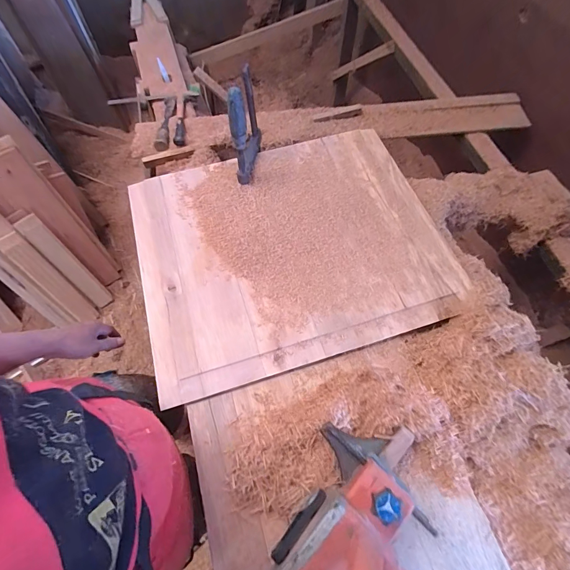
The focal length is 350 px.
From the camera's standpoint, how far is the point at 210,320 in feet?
2.141

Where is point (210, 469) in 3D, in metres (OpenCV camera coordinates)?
(-0.119, 0.292, 0.556)

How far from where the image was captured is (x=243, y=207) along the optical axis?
0.784 metres

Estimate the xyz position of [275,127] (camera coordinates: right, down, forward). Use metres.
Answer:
(-0.031, -0.499, 1.110)

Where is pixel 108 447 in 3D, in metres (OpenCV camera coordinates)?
(-0.163, 0.150, 0.323)

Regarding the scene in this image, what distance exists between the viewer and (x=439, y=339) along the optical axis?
652 mm

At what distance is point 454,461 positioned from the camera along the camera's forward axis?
1.811 feet

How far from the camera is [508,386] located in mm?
580

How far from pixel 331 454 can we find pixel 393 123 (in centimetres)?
110.9

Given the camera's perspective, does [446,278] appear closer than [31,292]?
Yes

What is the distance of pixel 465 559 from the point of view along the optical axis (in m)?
0.508

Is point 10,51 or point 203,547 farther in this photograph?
point 10,51

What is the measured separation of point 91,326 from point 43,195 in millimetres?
1088

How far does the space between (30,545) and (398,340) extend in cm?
58.4

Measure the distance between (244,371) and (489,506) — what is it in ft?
1.543

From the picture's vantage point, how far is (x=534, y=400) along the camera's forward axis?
58.0cm

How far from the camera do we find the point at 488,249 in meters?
1.571

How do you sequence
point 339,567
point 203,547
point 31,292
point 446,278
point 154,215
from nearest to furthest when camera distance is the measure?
point 339,567
point 446,278
point 154,215
point 203,547
point 31,292

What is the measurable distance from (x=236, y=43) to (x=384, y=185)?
153.9 cm

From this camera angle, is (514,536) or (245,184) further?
(245,184)

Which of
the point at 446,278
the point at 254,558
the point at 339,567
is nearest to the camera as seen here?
the point at 339,567

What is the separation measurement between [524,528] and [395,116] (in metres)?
1.186

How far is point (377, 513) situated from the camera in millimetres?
424
